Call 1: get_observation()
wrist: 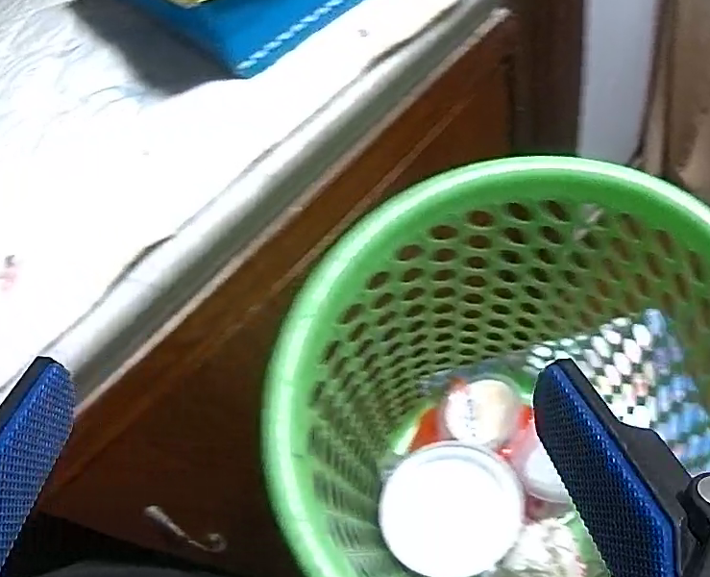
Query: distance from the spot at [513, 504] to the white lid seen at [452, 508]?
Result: around 4.2 centimeters
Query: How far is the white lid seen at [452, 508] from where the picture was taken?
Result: around 37.5 centimeters
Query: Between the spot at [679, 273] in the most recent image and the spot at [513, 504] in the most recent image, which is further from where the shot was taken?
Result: the spot at [513, 504] in the most recent image
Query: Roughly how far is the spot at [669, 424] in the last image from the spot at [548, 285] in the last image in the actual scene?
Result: around 13.3 centimeters
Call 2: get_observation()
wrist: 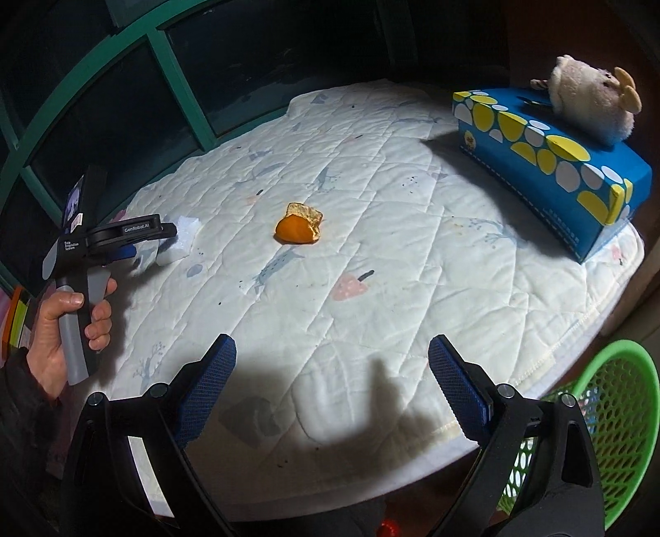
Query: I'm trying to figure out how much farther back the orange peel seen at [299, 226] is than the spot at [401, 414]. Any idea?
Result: around 10.6 centimeters
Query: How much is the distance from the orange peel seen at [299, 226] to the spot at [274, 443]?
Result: around 18.9 centimeters
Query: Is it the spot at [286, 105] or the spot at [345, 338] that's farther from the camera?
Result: the spot at [286, 105]
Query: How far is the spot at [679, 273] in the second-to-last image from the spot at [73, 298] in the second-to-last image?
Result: around 32.7 centimeters
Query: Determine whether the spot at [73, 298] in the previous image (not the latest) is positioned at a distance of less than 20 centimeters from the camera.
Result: no
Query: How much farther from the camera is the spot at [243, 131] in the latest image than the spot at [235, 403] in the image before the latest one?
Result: 23.2 centimeters
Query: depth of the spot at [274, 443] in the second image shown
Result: around 14.1 centimeters
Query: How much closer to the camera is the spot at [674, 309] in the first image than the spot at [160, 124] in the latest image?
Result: 16.4 centimeters
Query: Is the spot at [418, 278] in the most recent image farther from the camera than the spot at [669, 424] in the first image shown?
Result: no
